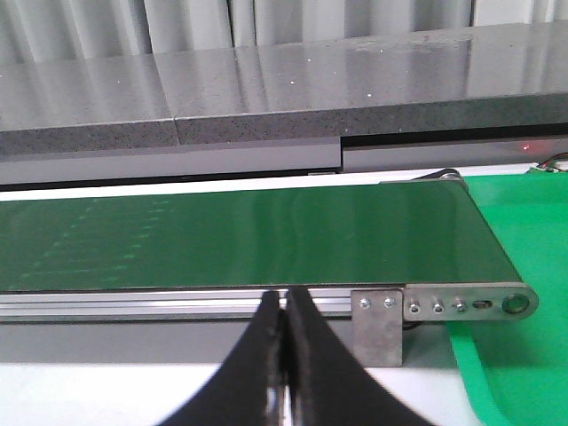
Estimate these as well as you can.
> Give a pixel on any green conveyor belt, and its distance along the optical axis in inches.
<248, 240>, 13.9 inches
> From where this photo was taken, how far away is the metal bracket at pixel <377, 324>, in inches?
11.8 inches
> The surface at <375, 26> or the surface at <381, 285>, farther from camera?
the surface at <375, 26>
